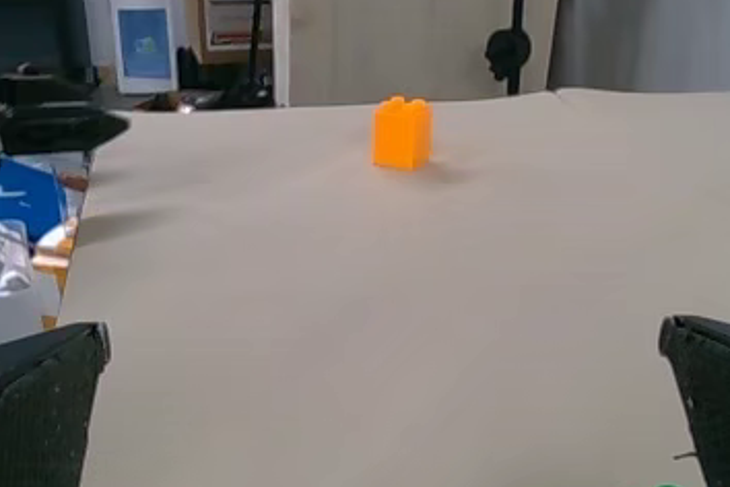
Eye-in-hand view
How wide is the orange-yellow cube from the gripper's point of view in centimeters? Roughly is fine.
4cm.
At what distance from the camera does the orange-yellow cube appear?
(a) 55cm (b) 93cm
a
